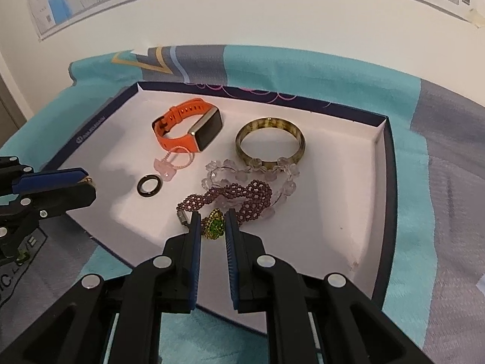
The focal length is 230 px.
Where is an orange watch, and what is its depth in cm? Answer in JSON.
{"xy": [209, 126], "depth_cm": 20.7}
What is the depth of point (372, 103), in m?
0.215
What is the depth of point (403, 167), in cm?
15.1
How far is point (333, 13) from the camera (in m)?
0.191
